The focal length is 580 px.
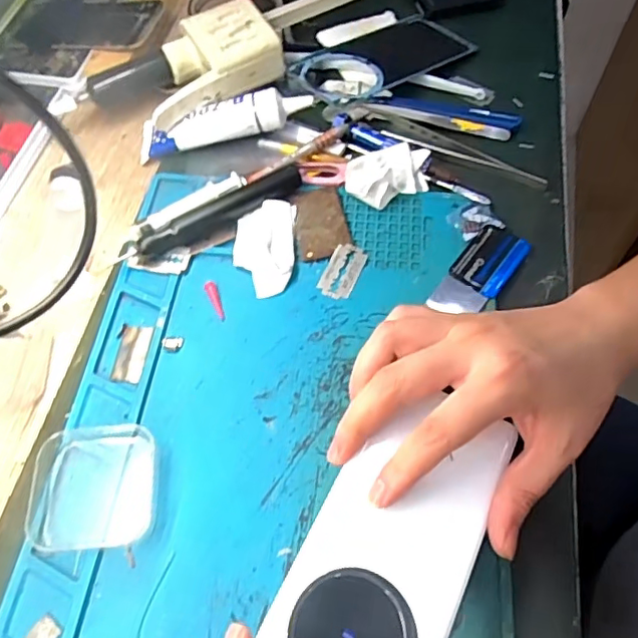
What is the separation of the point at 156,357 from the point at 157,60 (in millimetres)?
253

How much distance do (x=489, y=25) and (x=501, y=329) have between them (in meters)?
0.357

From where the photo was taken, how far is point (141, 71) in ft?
1.492

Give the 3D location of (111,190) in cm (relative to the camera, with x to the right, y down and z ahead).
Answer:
(-15.7, -9.8, 43.7)

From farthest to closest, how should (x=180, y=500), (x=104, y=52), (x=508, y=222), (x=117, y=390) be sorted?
(x=104, y=52), (x=508, y=222), (x=117, y=390), (x=180, y=500)

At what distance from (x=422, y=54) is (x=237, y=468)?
392 mm

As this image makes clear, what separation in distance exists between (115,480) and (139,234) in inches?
6.43

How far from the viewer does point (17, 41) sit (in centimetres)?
51.8

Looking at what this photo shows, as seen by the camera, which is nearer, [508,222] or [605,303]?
[605,303]

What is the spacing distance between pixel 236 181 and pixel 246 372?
5.71 inches

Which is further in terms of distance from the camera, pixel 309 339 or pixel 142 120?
pixel 142 120

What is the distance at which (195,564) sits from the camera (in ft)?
0.970

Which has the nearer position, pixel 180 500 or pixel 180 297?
pixel 180 500

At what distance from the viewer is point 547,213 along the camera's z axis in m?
0.408

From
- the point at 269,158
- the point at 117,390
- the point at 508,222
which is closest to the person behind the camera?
the point at 117,390

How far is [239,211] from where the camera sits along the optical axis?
403 mm

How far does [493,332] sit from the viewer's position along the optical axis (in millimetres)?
282

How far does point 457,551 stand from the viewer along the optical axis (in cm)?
28.1

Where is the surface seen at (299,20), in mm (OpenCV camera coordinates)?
(-17, -257, 495)

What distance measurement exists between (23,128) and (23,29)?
12.6cm

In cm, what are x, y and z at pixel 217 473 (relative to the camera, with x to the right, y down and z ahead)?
(-5.6, 8.6, 31.9)

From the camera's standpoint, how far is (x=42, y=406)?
0.347 meters

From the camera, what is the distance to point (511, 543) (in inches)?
10.65
